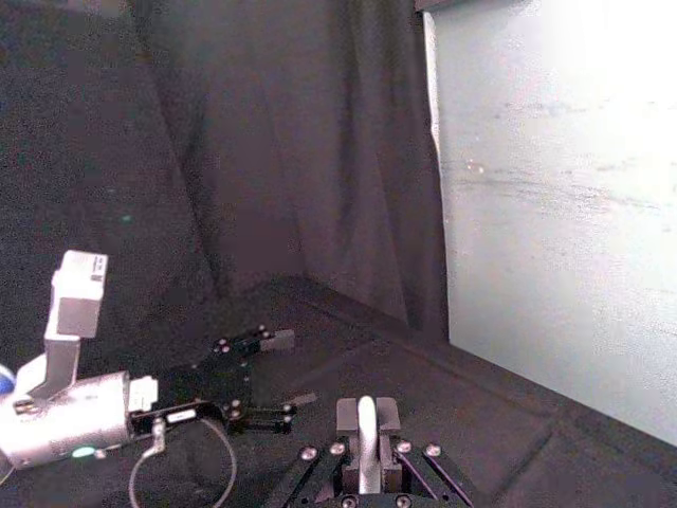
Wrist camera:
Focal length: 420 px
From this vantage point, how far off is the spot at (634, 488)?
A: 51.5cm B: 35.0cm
B

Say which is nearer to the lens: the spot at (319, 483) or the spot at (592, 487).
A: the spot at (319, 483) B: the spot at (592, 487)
A

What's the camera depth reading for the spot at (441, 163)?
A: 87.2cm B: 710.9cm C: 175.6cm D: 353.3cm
A

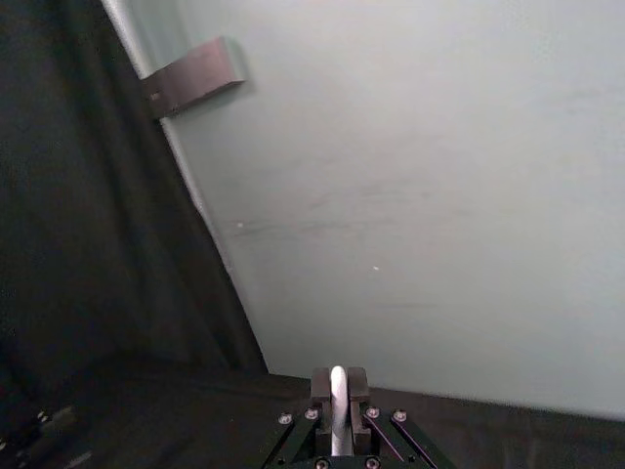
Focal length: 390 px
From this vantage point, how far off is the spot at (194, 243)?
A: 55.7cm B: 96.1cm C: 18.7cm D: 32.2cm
B

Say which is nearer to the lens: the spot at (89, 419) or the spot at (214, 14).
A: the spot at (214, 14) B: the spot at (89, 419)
B

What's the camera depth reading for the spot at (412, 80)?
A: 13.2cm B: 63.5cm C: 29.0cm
B

